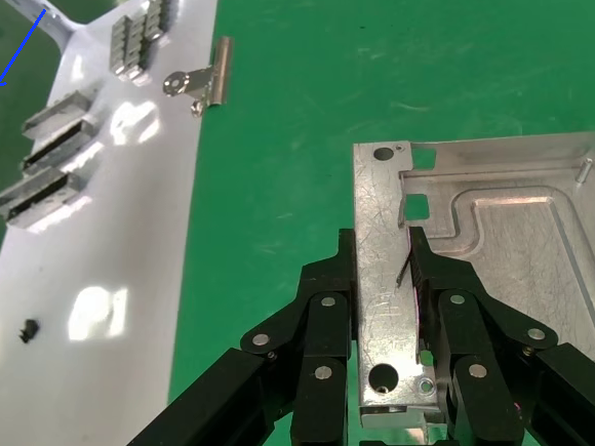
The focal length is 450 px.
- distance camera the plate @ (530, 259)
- Approx. 18 centimetres
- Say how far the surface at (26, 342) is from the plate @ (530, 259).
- Approx. 61 centimetres
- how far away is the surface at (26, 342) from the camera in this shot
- Approx. 59 centimetres
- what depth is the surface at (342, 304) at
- Approx. 12 centimetres
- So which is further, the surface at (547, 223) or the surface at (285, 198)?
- The surface at (285, 198)
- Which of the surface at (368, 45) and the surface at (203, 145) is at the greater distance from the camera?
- The surface at (203, 145)
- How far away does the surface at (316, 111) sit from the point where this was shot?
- Approx. 31 centimetres
